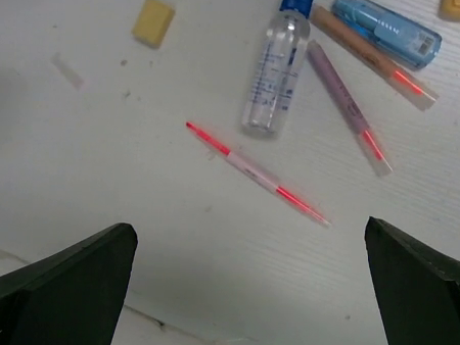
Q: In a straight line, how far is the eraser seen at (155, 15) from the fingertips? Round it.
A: Roughly 24 centimetres.
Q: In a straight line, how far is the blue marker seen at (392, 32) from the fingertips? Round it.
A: Roughly 22 centimetres.
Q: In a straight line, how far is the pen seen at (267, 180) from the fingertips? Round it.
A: Roughly 18 centimetres.
